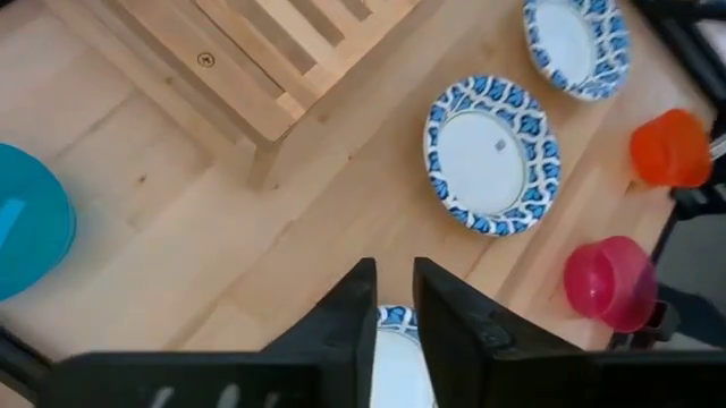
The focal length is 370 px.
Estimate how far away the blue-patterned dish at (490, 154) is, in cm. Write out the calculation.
Physical size ≈ 18.2 cm
Edges: (460, 80), (521, 230)
Size in pixels = √((521 - 460)² + (230 - 80)²) = 162 px
Depth = focal length × physical size / size in pixels = 370 × 18.2 / 162 = 41.6 cm
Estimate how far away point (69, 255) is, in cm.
30.2
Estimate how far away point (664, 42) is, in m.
0.585
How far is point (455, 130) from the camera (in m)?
0.429
